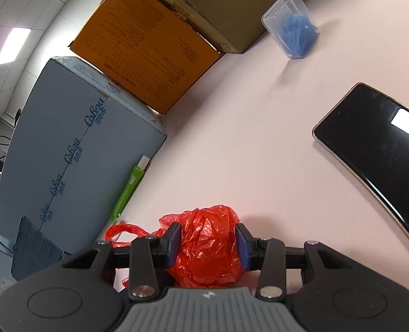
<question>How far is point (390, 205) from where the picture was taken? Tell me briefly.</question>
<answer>0.095 metres or so.</answer>
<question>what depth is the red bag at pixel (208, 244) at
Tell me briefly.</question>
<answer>Depth: 0.129 metres.</answer>
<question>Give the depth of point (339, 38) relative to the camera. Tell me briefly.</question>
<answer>Point (339, 38) sits about 0.203 metres away.</answer>
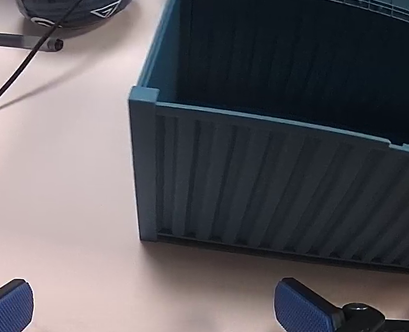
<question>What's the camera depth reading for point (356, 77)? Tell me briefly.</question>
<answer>About 0.227 metres from the camera.</answer>
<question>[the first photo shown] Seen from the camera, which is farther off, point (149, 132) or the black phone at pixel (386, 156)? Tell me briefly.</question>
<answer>It's point (149, 132).</answer>
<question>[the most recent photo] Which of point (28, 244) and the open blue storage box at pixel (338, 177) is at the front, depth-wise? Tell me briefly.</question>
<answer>The open blue storage box at pixel (338, 177) is nearer the lens.</answer>
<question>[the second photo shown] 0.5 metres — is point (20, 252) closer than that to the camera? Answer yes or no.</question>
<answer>Yes</answer>
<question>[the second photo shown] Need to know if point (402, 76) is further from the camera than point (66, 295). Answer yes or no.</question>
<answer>Yes</answer>
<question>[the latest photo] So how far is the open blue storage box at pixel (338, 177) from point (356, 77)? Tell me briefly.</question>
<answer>My estimate is 0.112 metres.</answer>
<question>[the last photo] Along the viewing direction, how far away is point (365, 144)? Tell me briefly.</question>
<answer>It's about 0.127 metres away.</answer>
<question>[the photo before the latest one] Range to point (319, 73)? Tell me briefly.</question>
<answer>Roughly 0.206 metres.</answer>
